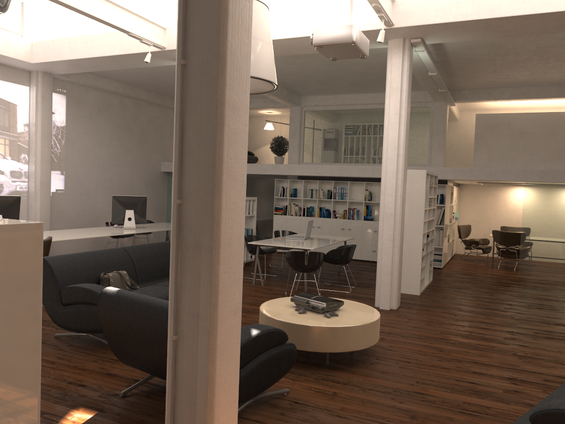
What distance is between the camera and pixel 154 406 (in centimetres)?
481

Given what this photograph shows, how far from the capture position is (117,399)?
491cm

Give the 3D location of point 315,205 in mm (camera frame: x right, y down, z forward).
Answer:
(1101, -231, 16414)

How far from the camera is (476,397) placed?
5.31m

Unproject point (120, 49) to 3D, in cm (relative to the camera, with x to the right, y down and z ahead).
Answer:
(-356, -357, 1076)

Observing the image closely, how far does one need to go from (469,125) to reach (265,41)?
13501 millimetres

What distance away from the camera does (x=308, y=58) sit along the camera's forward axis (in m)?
11.8

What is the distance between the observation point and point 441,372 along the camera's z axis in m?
6.04

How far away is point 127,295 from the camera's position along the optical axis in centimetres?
463

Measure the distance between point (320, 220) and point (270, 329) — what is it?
1128 centimetres

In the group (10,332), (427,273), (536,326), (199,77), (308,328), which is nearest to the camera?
(10,332)

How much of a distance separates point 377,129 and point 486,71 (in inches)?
163

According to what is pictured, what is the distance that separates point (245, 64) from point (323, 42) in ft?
9.71

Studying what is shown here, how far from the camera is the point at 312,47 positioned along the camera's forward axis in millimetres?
9683

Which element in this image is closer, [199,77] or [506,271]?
[199,77]

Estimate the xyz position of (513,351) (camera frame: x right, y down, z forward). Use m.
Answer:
(3.29, 1.99, 6.98)

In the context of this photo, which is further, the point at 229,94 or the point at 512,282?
the point at 512,282

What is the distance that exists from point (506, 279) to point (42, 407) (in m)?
11.9

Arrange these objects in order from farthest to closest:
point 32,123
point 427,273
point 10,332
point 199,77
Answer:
point 32,123 → point 427,273 → point 199,77 → point 10,332

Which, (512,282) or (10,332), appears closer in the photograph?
(10,332)

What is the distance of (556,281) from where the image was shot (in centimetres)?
1313

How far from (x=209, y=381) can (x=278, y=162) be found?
48.1 feet

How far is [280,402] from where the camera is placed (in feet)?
16.4
